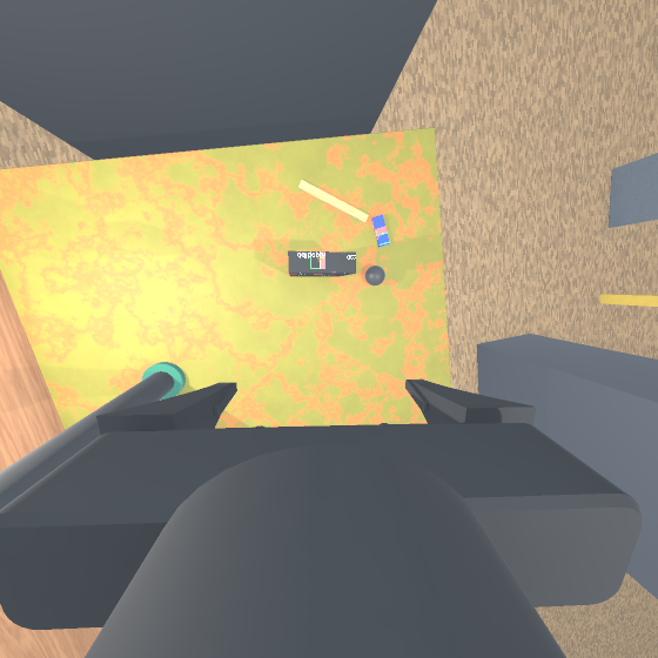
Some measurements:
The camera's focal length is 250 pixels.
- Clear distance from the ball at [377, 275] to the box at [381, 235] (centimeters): 5 cm
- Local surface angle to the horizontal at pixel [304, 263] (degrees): 0°
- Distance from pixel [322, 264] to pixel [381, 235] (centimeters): 26 cm
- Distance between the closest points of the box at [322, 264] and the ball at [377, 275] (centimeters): 6 cm
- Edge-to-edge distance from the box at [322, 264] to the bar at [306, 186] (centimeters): 11 cm
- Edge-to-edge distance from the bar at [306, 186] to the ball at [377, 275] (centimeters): 11 cm
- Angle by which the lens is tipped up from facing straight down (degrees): 13°
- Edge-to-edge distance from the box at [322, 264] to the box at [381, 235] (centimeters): 11 cm
